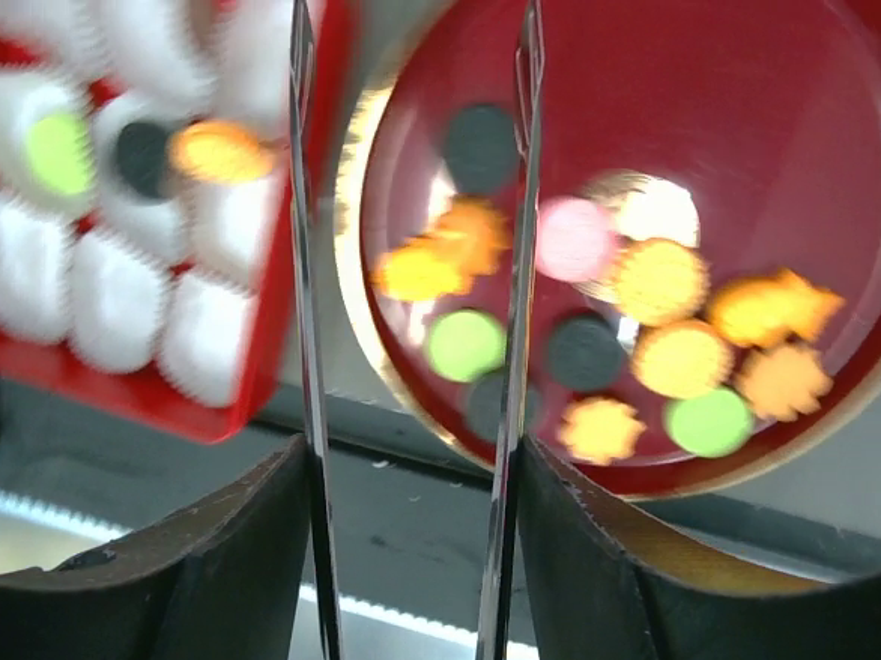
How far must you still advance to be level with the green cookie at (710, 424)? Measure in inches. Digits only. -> 4.4
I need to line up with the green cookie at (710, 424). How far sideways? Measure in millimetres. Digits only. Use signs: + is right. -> 168
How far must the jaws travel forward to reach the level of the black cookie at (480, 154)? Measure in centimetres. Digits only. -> 20.2
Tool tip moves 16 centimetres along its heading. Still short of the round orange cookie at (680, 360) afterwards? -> no
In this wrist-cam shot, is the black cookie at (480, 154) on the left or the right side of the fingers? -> right
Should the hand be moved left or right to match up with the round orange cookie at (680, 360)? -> right
